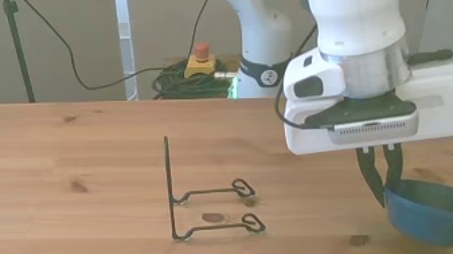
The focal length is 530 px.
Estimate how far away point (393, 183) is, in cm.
61.6
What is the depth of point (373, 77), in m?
0.518
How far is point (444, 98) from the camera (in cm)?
53.8
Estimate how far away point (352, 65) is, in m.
0.516
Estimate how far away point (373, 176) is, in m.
0.617
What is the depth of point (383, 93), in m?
0.544
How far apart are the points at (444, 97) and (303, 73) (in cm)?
14.3
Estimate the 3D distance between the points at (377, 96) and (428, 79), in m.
0.051
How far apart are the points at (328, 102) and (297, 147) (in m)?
0.074
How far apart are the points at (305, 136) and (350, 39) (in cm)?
13.5
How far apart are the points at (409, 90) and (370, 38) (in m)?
0.082
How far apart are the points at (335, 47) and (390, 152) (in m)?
0.154
